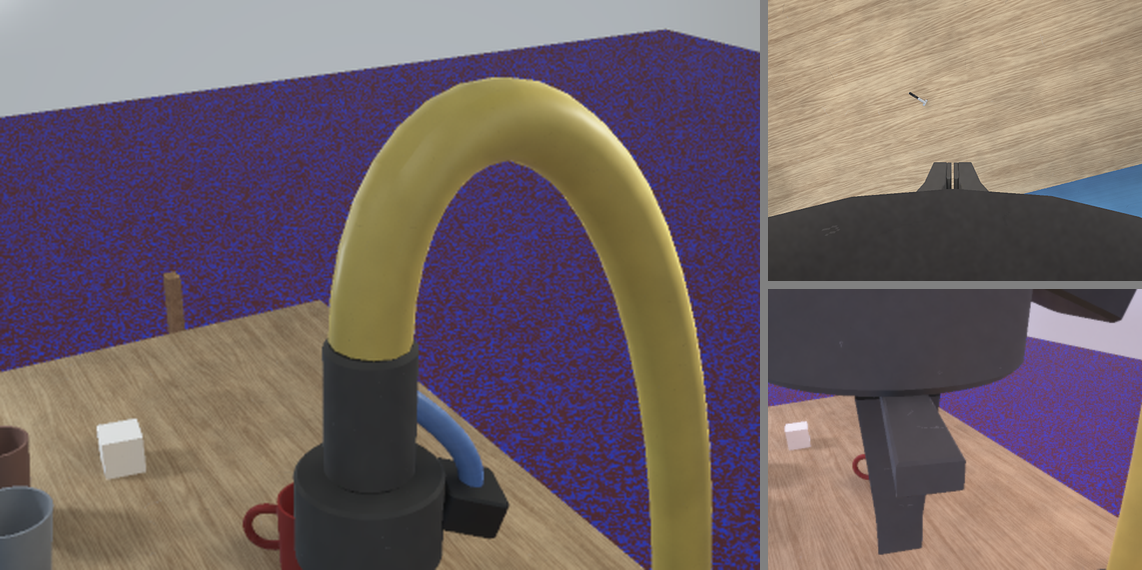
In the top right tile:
1. Sideways distance, fingertips to the bolt near [919, 98], in meters? No need to be exact.
left 0.06 m
2. how far ahead of the gripper tips is the bolt near [919, 98] along its axis
I need it in meters. No need to be exact.
0.26 m
